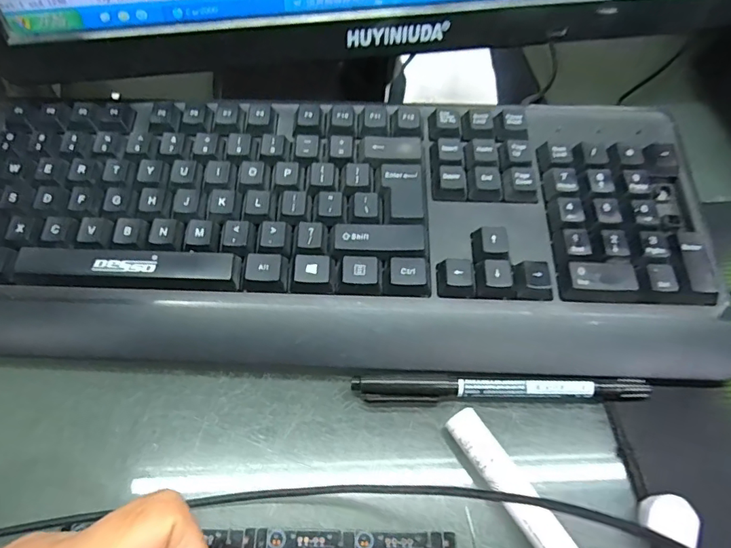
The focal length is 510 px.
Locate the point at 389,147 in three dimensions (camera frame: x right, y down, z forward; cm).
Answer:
(1.3, -7.1, 28.9)

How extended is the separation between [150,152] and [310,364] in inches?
6.02

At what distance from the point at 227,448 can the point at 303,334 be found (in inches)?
2.53

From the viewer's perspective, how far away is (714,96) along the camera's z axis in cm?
38.9

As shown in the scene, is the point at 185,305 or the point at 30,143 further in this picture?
the point at 30,143

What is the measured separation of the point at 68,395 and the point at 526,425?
224mm

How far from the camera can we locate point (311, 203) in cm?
27.2

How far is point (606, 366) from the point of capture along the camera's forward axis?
0.26m

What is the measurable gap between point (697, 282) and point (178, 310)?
0.26 metres

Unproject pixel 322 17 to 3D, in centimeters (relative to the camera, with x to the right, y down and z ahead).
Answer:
(-2.5, -13.9, 28.0)

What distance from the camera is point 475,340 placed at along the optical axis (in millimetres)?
254

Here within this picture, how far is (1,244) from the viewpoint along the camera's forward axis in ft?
0.83

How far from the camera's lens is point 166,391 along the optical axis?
0.793 feet

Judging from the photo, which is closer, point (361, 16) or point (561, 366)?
point (561, 366)

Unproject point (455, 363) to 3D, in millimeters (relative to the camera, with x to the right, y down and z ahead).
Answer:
(43, 45, 253)

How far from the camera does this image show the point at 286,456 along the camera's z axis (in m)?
0.23

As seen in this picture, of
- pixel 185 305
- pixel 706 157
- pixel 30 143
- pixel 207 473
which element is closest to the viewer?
pixel 207 473

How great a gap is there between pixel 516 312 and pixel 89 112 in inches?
10.53

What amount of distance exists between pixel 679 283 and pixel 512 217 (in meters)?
0.08

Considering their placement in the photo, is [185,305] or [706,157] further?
[706,157]

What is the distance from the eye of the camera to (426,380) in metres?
0.25

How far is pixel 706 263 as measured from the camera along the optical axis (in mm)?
266

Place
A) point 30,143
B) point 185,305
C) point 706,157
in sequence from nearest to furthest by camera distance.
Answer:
point 185,305, point 30,143, point 706,157
